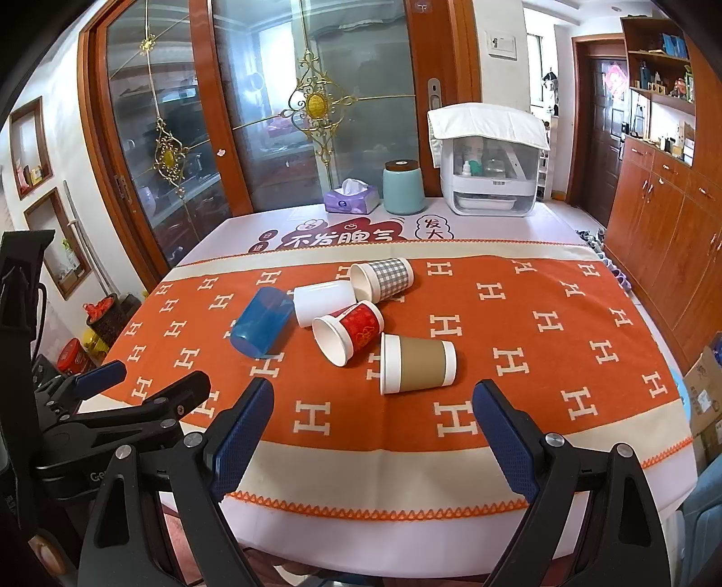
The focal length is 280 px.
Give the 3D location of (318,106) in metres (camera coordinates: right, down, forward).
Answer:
(-0.170, -0.628, 0.673)

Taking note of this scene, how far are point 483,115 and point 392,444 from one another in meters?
0.71

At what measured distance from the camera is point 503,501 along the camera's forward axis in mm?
217

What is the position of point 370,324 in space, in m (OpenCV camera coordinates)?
(-0.004, 0.019, 0.372)

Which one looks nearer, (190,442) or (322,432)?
(190,442)

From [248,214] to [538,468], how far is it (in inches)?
42.98

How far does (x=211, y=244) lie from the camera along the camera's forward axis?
30.26 inches

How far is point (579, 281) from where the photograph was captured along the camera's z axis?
1.489 feet

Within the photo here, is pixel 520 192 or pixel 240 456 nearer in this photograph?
pixel 240 456

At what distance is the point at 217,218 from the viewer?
102.1cm

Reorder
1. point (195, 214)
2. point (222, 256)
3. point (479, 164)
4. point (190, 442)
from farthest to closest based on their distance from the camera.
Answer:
1. point (195, 214)
2. point (222, 256)
3. point (479, 164)
4. point (190, 442)

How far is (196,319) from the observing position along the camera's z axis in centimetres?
49.4

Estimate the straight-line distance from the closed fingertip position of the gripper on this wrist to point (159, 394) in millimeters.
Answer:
113

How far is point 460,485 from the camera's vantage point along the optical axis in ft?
0.79

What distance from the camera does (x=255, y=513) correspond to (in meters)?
0.23

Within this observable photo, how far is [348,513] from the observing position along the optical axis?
23.2 cm

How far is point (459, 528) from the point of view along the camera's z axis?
0.21 m

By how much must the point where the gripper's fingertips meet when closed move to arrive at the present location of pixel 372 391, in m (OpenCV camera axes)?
(-0.003, 0.067, 0.216)

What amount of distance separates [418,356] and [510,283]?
279mm

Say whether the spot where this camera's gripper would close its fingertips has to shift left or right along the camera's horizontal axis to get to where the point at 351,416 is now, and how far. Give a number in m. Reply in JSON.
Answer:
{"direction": "left", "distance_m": 0.028}

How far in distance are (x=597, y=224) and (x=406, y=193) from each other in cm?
294.2

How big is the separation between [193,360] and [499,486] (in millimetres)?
501

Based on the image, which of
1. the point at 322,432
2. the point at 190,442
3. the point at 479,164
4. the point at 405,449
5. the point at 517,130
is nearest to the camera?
the point at 190,442

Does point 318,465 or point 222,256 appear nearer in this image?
point 318,465

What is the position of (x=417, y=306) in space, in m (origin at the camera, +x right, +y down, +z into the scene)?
(0.073, -0.006, 0.453)

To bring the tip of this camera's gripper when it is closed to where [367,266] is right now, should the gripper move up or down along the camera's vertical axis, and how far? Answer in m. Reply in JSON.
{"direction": "up", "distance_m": 0.105}

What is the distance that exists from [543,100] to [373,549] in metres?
3.87
